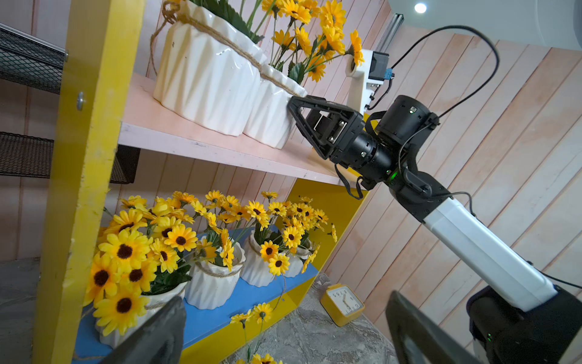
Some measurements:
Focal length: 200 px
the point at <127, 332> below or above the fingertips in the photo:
below
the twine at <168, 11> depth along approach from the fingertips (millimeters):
168
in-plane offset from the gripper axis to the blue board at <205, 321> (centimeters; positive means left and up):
12, -22
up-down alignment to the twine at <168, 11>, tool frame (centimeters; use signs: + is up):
14
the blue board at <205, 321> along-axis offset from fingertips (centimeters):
13
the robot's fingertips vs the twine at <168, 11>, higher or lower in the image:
lower
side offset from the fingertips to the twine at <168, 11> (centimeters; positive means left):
11
